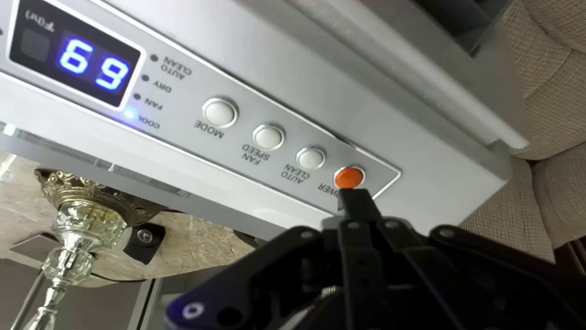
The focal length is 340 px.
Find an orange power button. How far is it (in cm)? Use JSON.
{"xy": [349, 176], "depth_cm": 18.8}
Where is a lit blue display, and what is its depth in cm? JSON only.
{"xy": [87, 63], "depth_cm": 13.5}
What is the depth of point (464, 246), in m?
0.112
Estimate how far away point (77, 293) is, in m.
1.170
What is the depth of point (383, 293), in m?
0.084
